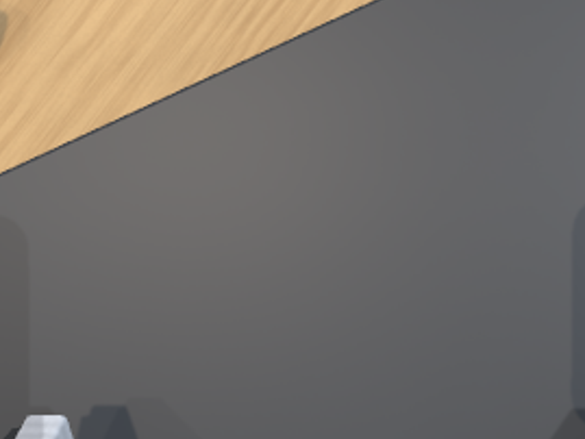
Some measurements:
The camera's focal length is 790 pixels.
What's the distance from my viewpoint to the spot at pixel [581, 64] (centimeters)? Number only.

13.3

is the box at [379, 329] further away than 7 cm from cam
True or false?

true

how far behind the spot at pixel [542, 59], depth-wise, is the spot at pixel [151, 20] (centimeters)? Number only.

5.6

